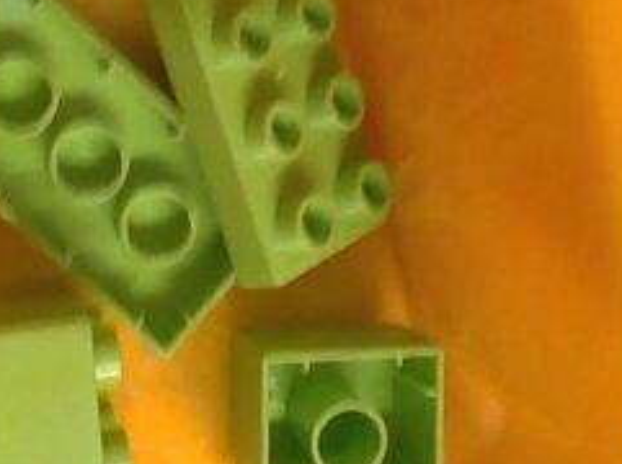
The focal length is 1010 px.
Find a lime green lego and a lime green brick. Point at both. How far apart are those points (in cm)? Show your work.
Lime green lego: at (267, 94), depth ≈ 16.5 cm
Lime green brick: at (37, 354), depth ≈ 15.0 cm
Difference in the image plane ≈ 5.2 cm
Depth difference = 16.5 - 15.0 = 1.5 cm
Distance = sqrt(difference in the image plane^2 + depth difference^2) = sqrt(5.2^2 + 1.5^2) = 5.4 cm
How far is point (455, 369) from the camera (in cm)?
18.0
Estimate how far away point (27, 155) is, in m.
0.168
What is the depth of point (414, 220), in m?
0.179
